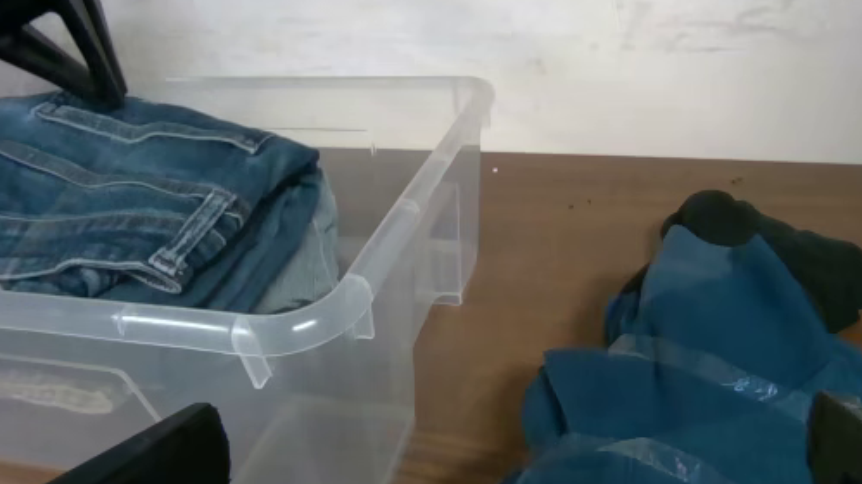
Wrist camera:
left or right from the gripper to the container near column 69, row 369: left
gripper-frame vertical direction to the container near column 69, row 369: down
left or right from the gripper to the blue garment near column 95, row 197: left
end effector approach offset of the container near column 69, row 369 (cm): 10.1
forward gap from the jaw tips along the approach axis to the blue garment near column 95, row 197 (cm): 23.9
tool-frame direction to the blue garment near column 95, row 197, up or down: down
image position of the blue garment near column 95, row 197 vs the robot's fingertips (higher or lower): higher
